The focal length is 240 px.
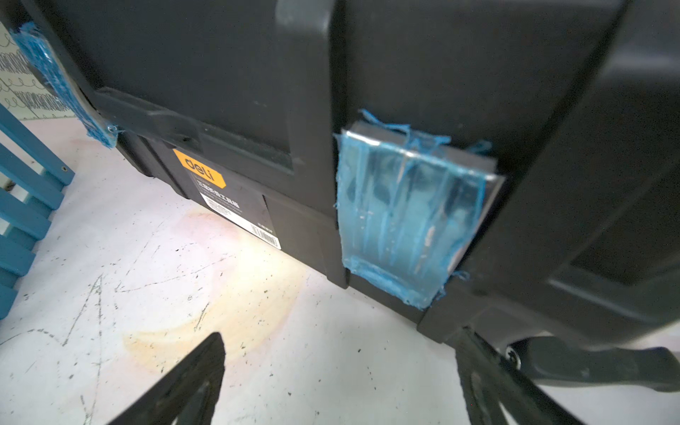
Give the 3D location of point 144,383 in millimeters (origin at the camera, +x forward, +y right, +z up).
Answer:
(152, -124, -105)

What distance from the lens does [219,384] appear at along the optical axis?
92mm

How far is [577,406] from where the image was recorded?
0.137 metres

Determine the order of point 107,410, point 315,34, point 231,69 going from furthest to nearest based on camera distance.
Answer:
1. point 107,410
2. point 231,69
3. point 315,34

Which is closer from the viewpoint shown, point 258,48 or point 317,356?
point 258,48

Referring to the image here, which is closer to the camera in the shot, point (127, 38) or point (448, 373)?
point (127, 38)

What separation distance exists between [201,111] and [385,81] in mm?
101

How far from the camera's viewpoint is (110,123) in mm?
184

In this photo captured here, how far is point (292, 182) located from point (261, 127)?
0.086 ft

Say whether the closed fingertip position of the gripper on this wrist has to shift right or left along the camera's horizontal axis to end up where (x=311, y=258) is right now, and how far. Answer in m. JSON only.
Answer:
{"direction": "left", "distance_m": 0.020}

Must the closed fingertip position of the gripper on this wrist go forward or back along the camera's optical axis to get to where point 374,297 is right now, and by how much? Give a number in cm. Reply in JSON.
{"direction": "forward", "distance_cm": 7.3}

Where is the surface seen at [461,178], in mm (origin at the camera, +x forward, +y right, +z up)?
(61, 32, 7)

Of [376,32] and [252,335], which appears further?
[252,335]

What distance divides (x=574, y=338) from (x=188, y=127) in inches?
7.37

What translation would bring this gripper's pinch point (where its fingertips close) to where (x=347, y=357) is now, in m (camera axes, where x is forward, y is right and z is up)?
(0.061, 0.007, -0.041)

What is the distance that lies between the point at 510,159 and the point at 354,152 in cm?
4.1

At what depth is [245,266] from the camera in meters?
0.200

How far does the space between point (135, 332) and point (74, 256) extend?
0.109m

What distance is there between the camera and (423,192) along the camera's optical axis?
68 millimetres

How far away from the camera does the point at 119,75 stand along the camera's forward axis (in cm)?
14.3

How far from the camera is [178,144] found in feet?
0.459

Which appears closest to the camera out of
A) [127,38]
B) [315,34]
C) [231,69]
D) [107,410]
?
[315,34]

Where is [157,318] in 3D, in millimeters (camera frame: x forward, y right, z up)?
(177, -134, -77)

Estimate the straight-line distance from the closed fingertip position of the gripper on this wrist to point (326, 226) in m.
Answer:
0.046

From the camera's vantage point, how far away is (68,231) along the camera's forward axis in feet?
0.763

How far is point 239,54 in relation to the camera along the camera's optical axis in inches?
3.37

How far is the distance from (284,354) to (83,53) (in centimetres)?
21.7
